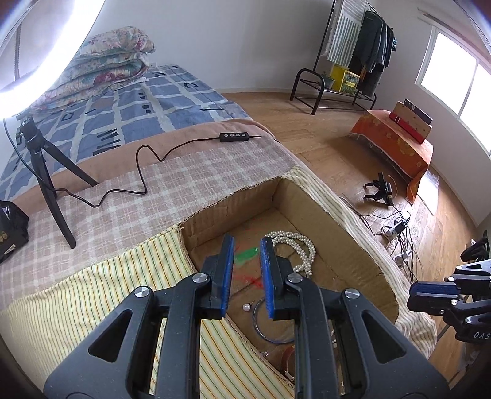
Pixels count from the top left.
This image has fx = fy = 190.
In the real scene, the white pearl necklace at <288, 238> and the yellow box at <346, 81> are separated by 2.024 m, point to point.
